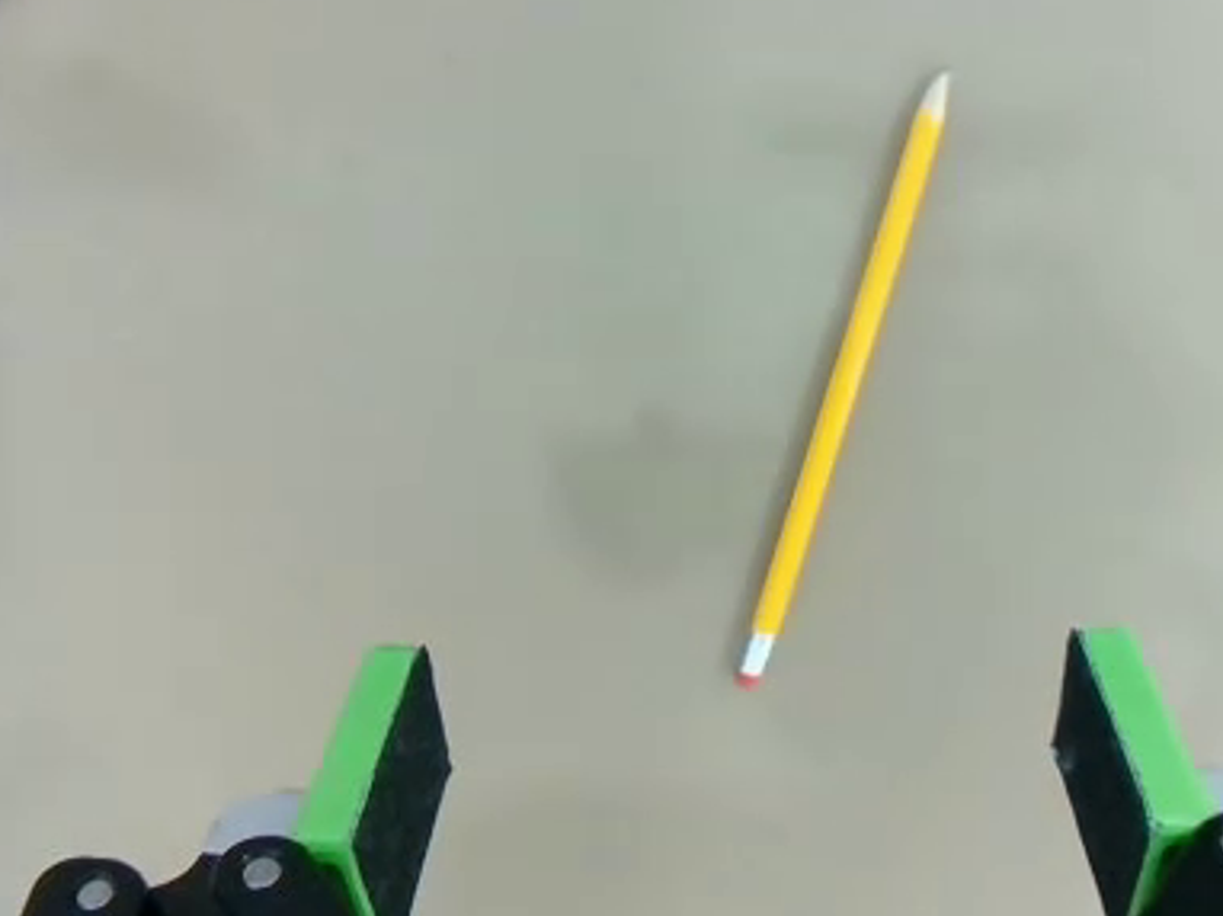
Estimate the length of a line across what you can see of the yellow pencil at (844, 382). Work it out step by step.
True span ≈ 18.0 cm
Endpoints: (748, 682), (943, 76)
Apparent span = √((943 - 748)² + (682 - 76)²) = 637 px
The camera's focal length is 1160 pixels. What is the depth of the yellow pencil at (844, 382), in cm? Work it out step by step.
Distance from the camera = focal length · true span / apparent span = 1160 · 18.0 / 637 = 32.8 cm
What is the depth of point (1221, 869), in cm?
9.2
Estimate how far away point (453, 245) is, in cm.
30.6
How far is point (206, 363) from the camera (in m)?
0.302
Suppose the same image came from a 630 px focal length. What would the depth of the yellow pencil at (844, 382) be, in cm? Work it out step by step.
Distance from the camera = focal length · true span / apparent span = 630 · 18.0 / 637 = 17.8 cm
